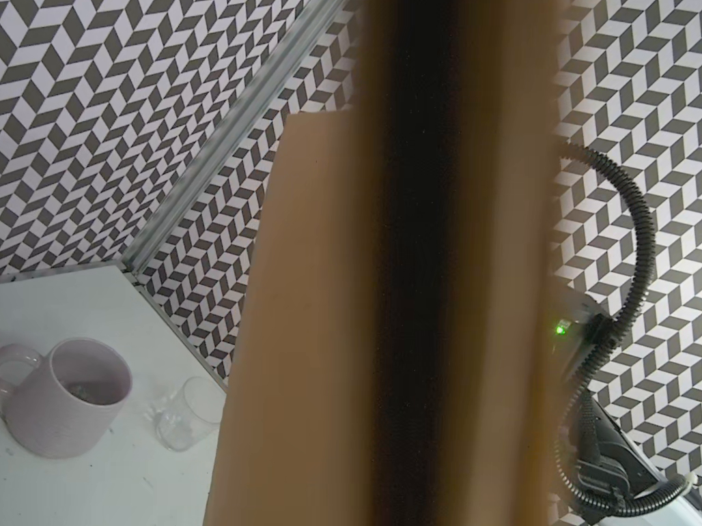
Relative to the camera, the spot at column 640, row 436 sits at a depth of 680 millimeters.
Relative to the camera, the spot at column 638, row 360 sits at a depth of 670 millimeters.
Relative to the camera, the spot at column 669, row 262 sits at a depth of 649 millimeters.
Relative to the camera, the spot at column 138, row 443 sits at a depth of 576 millimeters.
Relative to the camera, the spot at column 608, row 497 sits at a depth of 295 millimeters.
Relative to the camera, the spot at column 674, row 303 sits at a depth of 653 millimeters.
